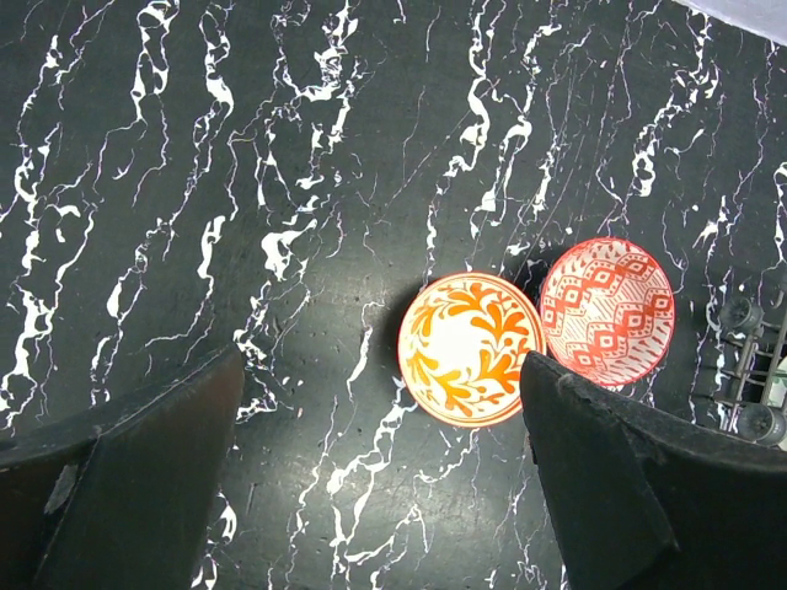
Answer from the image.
**From the jaws, how far left or right is the bowl at 471,326?
1) left 0.073 m
2) right 0.073 m**
2

**If the hand keeps moving straight where it points, how far until the fingertips are level with the bowl at 471,326?
1) 0.159 m
2) 0.348 m**
1

